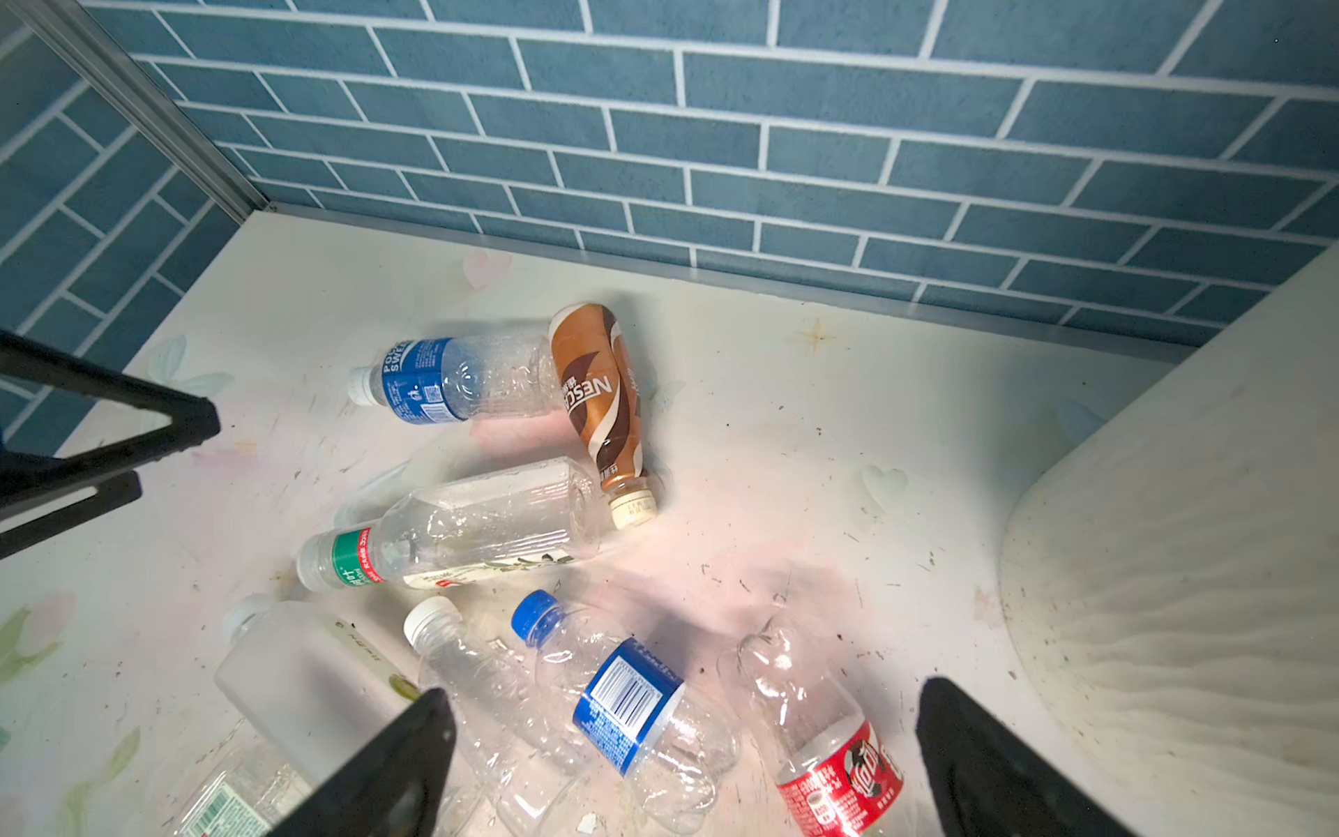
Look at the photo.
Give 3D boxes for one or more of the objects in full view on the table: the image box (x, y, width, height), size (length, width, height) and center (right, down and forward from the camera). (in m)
clear plastic bottle: [512, 591, 227, 243]; [0.157, 0.062, 0.056]; [-0.032, 0.157, 0.288] m
clear plastic bottle: [297, 457, 313, 134]; [0.211, 0.058, 0.067]; [-0.151, 0.083, 0.334] m

